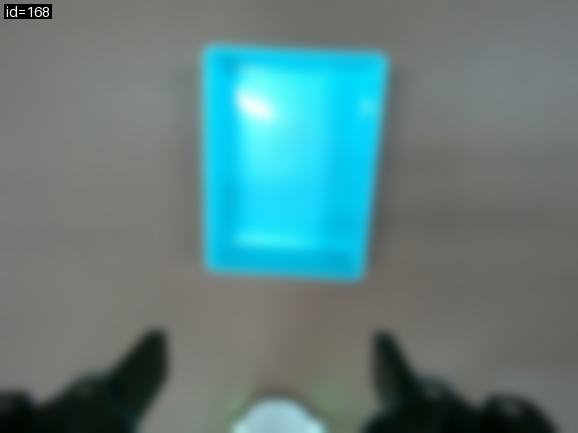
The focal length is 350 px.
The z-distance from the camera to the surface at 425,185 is sixty centimetres.
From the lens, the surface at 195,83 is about fifty-six centimetres away.
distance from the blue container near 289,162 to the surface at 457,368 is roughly fifty-three centimetres
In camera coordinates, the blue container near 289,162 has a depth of sixty centimetres.
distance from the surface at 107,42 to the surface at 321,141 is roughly thirty-seven centimetres
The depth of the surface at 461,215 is sixty-one centimetres.
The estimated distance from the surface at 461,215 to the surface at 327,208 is twenty-three centimetres.
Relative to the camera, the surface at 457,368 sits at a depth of seventy centimetres.
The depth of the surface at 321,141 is fifty-eight centimetres.
